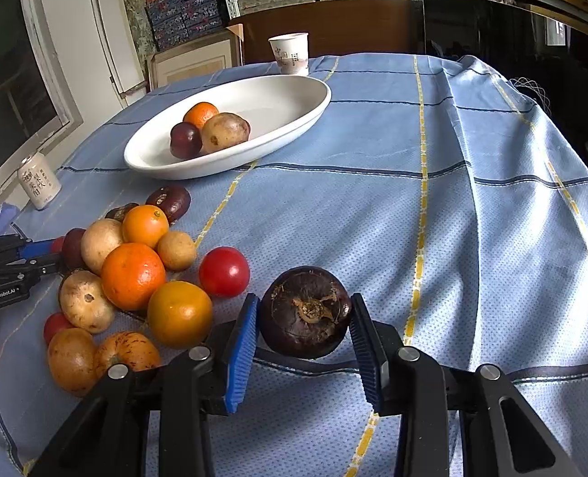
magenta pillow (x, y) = magenta pillow not found
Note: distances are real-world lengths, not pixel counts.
Distance (point (111, 271), point (389, 316)) = 6.5 inches
the blue tablecloth located at (463, 216) depth (from camera) = 6.3 inches
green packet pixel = not found
